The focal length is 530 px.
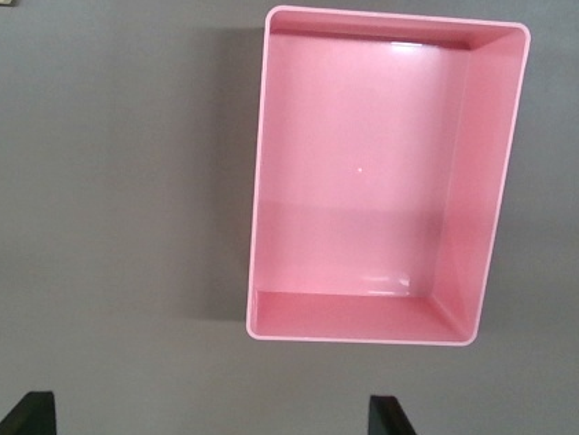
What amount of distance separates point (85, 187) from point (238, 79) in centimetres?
20.8

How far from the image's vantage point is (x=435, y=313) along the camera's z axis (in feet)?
2.051

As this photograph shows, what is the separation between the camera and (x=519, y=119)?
61.4cm

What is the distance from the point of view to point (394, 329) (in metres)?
0.576

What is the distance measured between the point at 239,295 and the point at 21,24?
381 mm

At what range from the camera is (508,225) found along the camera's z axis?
0.647m

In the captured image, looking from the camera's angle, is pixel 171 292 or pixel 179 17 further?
pixel 171 292

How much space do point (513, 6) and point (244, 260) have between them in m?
0.405

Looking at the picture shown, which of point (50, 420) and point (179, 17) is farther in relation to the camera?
point (179, 17)

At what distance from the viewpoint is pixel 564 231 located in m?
0.656

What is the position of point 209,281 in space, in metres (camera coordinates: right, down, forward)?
(-0.095, 0.075, 0.625)

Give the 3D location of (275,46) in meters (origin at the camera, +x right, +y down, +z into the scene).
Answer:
(-0.015, -0.182, 0.563)

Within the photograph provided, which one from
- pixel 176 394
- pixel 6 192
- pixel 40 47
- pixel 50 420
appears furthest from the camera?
pixel 176 394

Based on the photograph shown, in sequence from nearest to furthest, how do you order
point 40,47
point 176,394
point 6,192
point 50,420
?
point 50,420
point 40,47
point 6,192
point 176,394

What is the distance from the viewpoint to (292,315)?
1.912 ft

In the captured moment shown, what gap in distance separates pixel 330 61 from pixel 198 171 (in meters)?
0.187

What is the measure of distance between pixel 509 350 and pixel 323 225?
29.5 centimetres

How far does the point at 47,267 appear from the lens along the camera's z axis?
1.966 ft

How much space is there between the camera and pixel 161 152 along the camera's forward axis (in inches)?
22.81

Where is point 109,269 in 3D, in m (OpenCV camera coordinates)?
(-0.211, 0.060, 0.608)

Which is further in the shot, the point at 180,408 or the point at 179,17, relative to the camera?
the point at 180,408

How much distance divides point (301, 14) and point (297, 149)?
160 mm

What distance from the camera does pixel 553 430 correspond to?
0.732m
